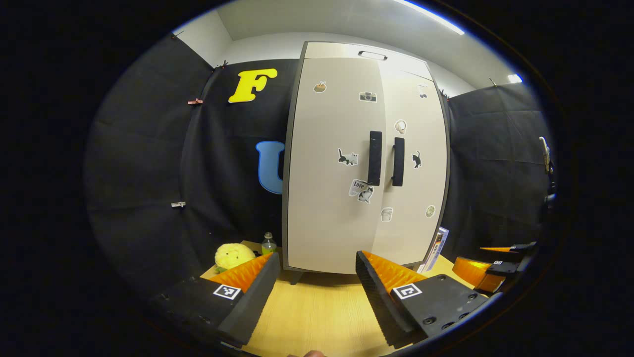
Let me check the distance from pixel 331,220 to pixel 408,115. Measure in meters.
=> 0.394 m
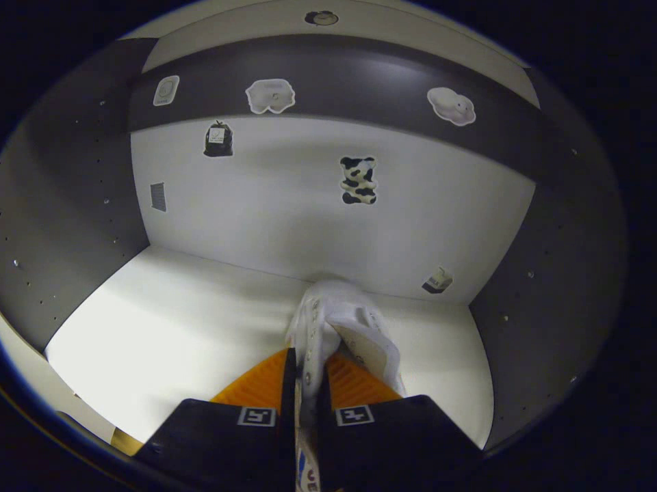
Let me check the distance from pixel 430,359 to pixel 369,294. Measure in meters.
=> 0.115 m
